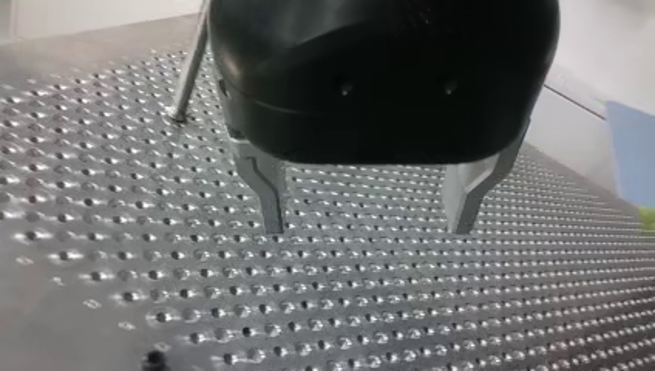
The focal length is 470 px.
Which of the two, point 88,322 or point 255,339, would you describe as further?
point 255,339

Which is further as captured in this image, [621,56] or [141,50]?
[621,56]

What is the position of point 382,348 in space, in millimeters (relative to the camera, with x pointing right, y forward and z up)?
(30, 288, -91)

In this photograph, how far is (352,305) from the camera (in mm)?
305

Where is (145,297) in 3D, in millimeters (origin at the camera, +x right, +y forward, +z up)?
(-97, 244, -50)

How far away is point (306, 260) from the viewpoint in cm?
32.0

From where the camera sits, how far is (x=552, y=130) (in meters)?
1.179

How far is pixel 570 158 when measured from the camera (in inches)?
47.10

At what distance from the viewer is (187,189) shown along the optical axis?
1.064 ft

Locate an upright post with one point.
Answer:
[189,76]

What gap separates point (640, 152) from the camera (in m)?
0.986

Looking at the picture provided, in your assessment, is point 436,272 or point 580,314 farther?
point 580,314

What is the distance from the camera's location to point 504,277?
16.41 inches

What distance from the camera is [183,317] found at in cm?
24.4

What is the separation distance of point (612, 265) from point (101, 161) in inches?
21.11

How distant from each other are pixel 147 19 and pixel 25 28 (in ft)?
1.625

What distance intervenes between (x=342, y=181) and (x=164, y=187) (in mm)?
163

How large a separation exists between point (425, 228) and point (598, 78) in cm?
116.5
